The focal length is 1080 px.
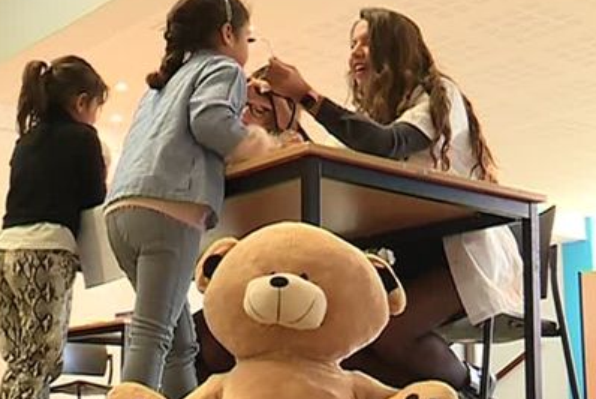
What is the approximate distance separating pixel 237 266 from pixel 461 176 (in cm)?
63

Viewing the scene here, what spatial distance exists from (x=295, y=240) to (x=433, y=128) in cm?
57

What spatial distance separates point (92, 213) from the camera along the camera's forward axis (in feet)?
6.45

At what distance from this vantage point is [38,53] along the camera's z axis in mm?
4068

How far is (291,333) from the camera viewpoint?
132 centimetres

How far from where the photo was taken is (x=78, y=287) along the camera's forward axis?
191 inches

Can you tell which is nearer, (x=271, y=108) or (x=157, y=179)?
(x=157, y=179)

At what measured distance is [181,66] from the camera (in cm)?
172

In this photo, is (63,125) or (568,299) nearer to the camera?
(63,125)

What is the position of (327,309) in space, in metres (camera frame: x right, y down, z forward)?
(0.04, 0.13, 1.32)

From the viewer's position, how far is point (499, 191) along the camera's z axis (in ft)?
5.75

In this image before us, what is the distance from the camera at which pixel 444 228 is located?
189 cm

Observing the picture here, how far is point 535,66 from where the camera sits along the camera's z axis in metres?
4.54

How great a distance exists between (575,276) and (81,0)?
5.24m

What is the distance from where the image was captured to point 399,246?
197cm

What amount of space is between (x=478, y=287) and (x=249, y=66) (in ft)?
8.99

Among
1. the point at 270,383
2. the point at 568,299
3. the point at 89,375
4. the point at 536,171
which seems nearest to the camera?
the point at 270,383

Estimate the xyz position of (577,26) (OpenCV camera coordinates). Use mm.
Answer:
(1045, -647, 4061)

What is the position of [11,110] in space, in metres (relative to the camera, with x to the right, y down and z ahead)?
(-1.27, -0.39, 4.84)

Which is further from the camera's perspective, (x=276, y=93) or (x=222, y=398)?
(x=276, y=93)

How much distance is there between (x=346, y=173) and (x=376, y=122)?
36cm

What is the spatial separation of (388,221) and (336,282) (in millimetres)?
562

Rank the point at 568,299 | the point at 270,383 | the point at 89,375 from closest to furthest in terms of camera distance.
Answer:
the point at 270,383, the point at 89,375, the point at 568,299
